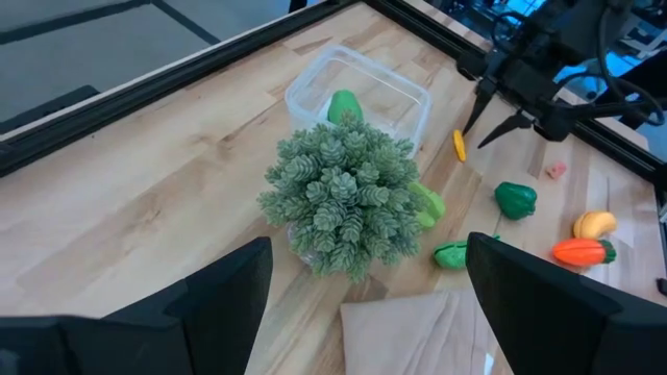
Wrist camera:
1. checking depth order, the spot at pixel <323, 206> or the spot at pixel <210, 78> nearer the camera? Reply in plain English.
The spot at pixel <323, 206> is closest.
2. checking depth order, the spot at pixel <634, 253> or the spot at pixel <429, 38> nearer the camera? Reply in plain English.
The spot at pixel <634, 253> is closest.
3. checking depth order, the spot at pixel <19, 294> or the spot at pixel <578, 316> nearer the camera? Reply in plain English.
The spot at pixel <578, 316> is closest.
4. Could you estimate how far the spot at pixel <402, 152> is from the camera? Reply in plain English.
30.0 centimetres.
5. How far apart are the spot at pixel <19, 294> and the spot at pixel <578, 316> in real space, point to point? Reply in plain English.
Somewhere around 36.3 centimetres.
